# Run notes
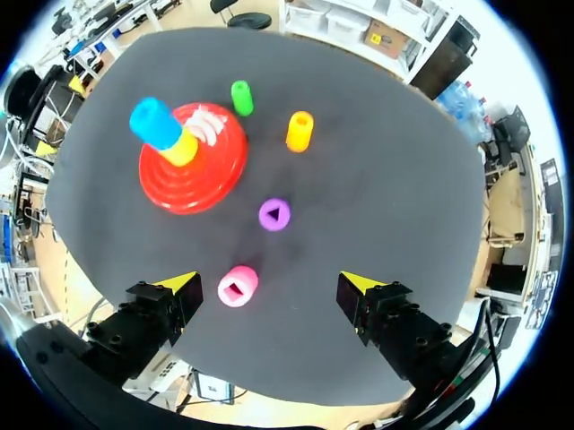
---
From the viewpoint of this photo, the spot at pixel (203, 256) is 23.7 centimeters away.
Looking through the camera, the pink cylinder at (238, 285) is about 17.9 centimeters away.
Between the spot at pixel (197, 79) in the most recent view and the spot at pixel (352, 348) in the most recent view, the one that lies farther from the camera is the spot at pixel (197, 79) in the most recent view.
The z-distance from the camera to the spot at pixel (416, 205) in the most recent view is 24.0 centimeters.
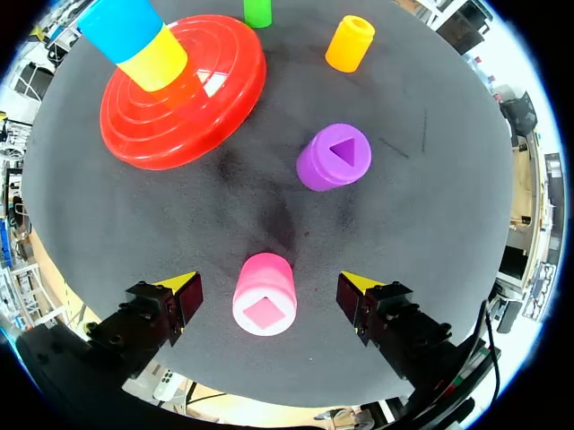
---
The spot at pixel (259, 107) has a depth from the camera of 13.4 centimeters.
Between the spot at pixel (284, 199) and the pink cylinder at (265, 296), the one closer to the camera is the pink cylinder at (265, 296).
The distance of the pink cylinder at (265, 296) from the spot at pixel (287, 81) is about 15.8 centimeters.
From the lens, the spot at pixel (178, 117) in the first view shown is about 23.9 centimeters away.
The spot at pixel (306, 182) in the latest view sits 12.7 centimeters from the camera.
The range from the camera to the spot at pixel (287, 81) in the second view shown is 13.2 centimeters.
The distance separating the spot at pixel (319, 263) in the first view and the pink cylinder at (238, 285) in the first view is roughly 10.9 centimeters.
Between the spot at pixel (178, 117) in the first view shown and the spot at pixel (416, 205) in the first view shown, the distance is 39.4 centimeters.
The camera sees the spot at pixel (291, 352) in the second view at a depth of 14.6 centimeters.
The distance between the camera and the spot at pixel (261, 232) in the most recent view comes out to 13.9 centimeters.
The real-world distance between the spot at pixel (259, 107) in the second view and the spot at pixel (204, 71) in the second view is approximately 5.4 centimeters.
